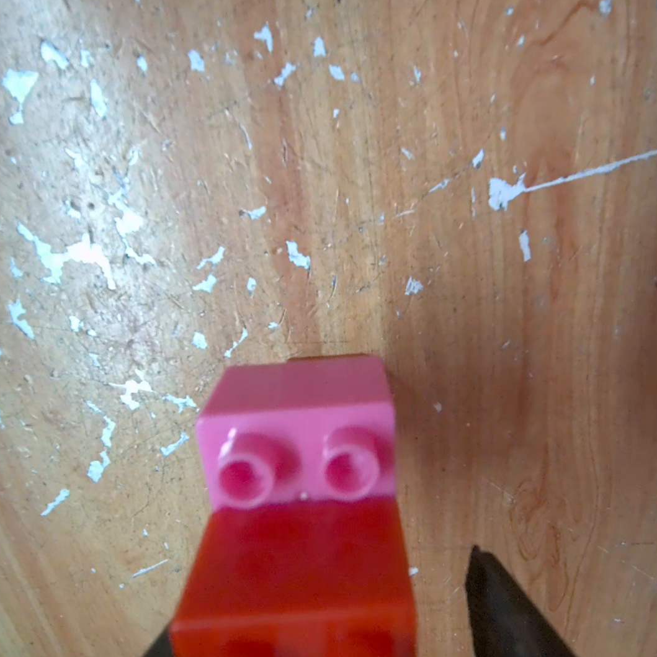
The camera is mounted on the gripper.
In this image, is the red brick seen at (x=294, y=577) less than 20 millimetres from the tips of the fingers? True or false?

false

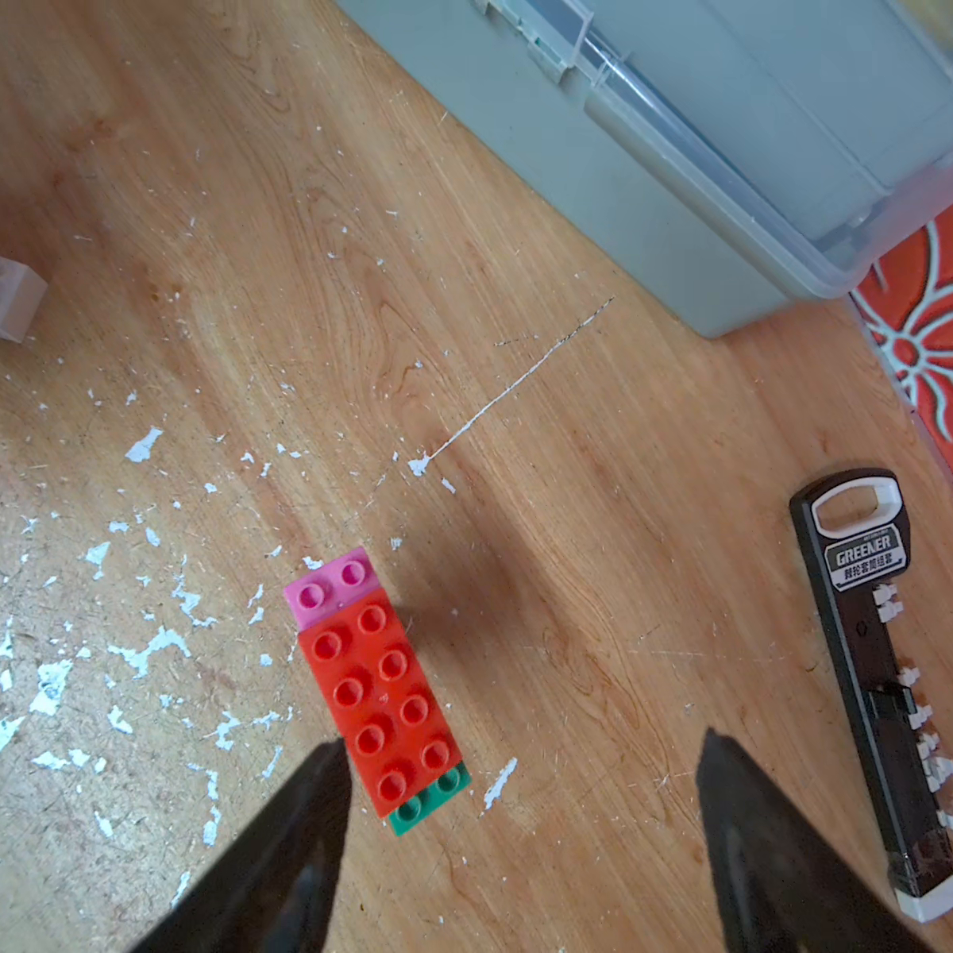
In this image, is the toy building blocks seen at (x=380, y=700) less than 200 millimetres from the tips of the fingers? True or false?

true

